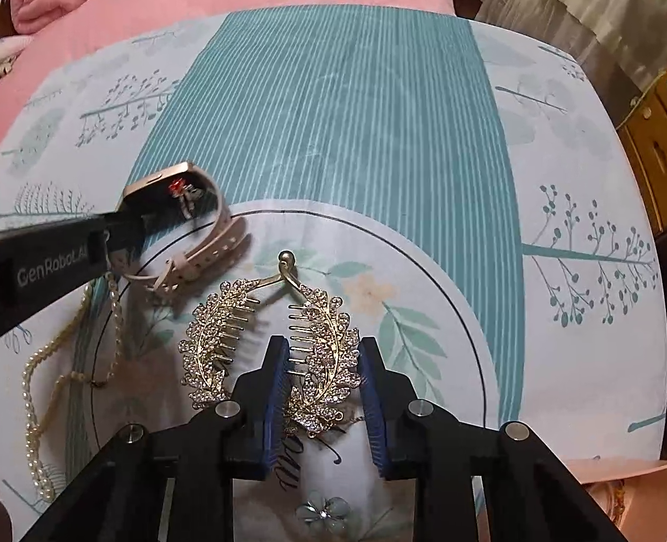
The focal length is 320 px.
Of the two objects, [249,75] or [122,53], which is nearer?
[249,75]

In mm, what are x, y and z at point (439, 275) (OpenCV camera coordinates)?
(49, 2, 143)

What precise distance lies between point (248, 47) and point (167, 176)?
0.150m

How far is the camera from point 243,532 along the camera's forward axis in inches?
4.19

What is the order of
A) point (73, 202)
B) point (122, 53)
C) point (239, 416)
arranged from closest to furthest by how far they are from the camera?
point (239, 416) < point (73, 202) < point (122, 53)

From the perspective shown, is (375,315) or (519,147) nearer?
(375,315)

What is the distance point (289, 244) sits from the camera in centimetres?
15.0

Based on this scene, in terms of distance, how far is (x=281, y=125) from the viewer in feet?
0.570

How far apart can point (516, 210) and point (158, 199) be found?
0.190m

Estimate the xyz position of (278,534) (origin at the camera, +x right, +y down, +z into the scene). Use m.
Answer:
(-0.023, 0.118, 0.107)

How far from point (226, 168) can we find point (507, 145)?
0.552ft

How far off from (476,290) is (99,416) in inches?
7.91

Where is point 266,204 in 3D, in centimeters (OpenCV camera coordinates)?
(-3.3, -3.3, 15.7)

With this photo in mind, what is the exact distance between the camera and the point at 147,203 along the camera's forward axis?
144mm

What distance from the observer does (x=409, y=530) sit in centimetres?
10.6

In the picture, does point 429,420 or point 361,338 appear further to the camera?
point 361,338

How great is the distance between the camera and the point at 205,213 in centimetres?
15.6

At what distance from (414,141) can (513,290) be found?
0.096 metres

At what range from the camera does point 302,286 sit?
14.0 cm

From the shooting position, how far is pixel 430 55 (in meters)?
0.195

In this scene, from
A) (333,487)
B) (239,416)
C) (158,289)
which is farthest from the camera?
(158,289)

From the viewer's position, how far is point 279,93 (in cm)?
18.3
